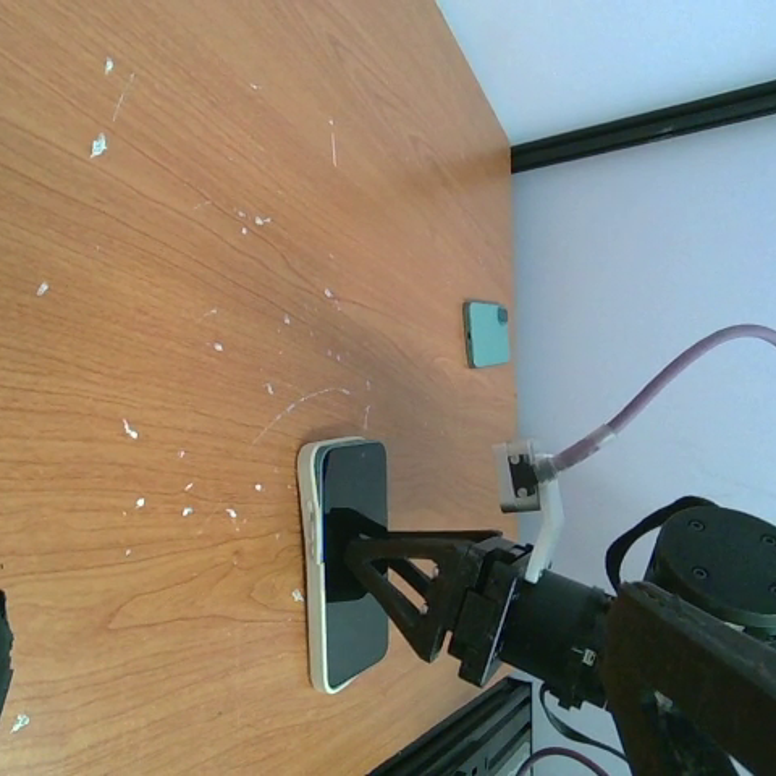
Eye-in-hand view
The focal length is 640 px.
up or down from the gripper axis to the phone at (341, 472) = down
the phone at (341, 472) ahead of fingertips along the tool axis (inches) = 10.6
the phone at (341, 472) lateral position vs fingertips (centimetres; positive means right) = 2.5
